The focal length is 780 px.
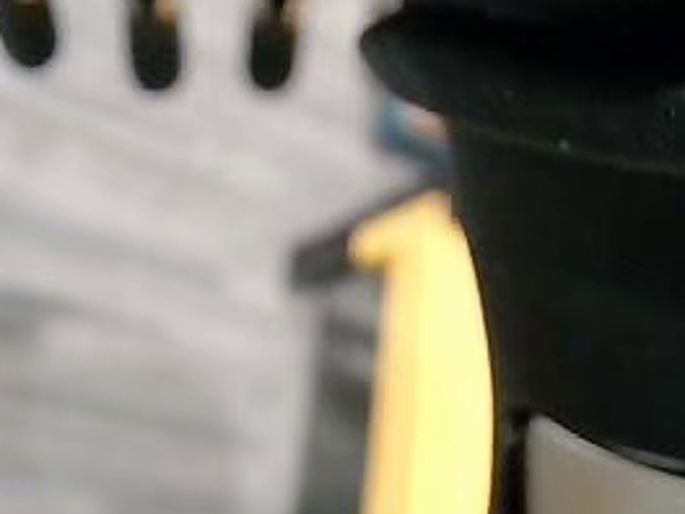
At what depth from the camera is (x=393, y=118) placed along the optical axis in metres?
0.751

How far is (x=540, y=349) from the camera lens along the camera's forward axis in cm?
6.9

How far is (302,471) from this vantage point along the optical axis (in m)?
0.633

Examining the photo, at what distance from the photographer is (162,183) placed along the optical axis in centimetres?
61.9

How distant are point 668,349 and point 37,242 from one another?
53.9 centimetres

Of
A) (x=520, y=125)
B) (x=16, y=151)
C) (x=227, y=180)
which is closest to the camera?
(x=520, y=125)

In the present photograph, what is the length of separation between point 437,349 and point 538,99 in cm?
46.4

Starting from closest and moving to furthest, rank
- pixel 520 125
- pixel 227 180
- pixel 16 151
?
pixel 520 125 < pixel 16 151 < pixel 227 180

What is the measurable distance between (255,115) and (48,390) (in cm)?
30.8

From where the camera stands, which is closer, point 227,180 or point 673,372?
point 673,372

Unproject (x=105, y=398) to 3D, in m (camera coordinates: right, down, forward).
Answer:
(-0.171, 0.104, 0.546)

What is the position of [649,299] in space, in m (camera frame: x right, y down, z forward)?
(0.021, 0.003, 0.062)

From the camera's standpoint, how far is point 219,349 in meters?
0.614

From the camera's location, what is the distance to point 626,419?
0.068m

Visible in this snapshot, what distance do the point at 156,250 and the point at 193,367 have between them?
96 millimetres

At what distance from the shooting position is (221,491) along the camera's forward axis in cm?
58.5

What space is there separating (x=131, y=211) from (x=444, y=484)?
0.300 metres

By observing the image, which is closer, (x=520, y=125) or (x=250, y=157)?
(x=520, y=125)

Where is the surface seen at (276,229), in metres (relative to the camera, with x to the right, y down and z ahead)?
(-0.057, -0.023, 0.676)

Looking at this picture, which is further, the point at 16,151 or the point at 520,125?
the point at 16,151

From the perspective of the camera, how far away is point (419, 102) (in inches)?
2.65

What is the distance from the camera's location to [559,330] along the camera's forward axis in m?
0.067

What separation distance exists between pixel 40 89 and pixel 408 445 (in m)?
0.373
